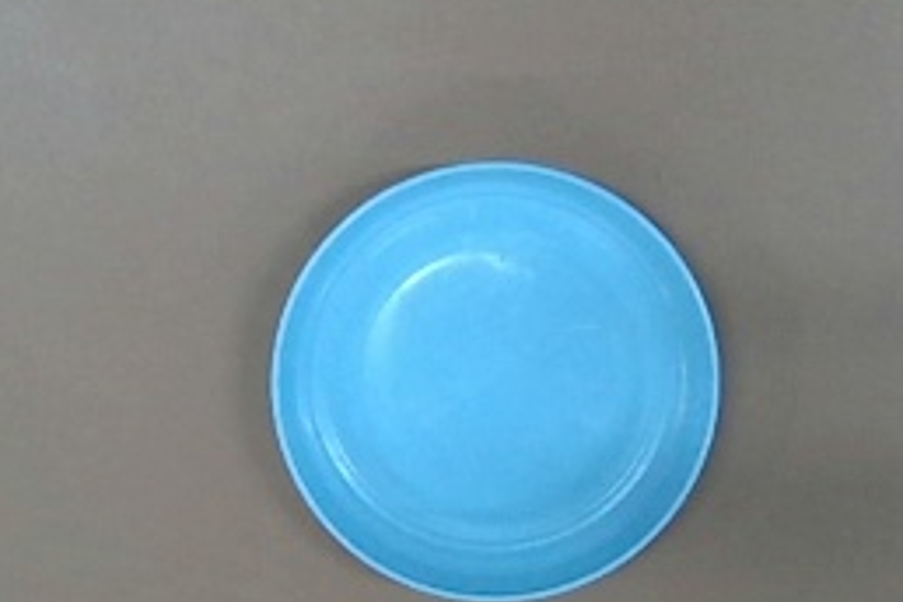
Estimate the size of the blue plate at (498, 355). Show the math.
True size ~ 19.9 cm
Opposite edges: (274, 381), (719, 381)
Apparent size = 719 - 274 = 445 px
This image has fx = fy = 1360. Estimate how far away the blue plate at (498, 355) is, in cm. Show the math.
Distance from the camera = focal length * true size / apparent size = 1360 * 19.9 / 445 = 60.8 cm
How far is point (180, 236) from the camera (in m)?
0.629
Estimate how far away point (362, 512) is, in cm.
62.9
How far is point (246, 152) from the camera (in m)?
0.624
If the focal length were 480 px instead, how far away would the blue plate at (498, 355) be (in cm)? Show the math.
Distance from the camera = focal length * true size / apparent size = 480 * 19.9 / 445 = 21.5 cm
